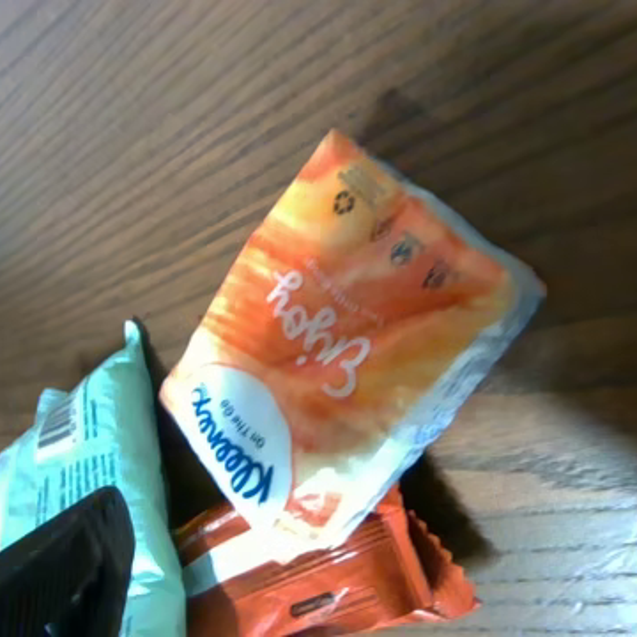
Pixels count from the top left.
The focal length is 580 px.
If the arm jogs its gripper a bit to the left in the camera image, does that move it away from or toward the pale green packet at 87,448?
toward

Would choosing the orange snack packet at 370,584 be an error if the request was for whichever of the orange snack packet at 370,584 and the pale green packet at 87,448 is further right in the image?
no

